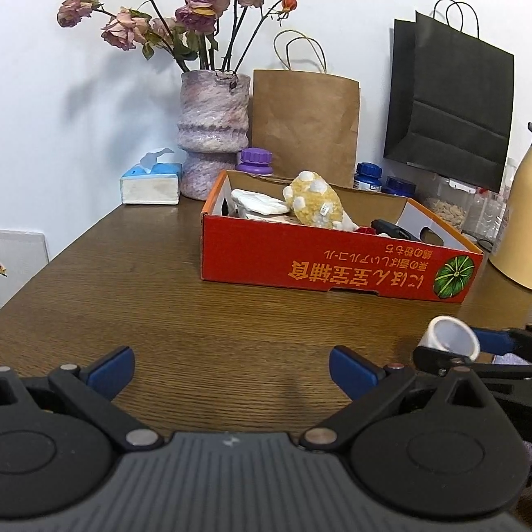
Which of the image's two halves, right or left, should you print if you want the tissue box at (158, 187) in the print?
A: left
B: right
A
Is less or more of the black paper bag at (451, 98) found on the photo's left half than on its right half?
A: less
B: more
A
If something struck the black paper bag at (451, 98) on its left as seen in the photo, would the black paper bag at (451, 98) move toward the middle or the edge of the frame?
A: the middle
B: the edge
B
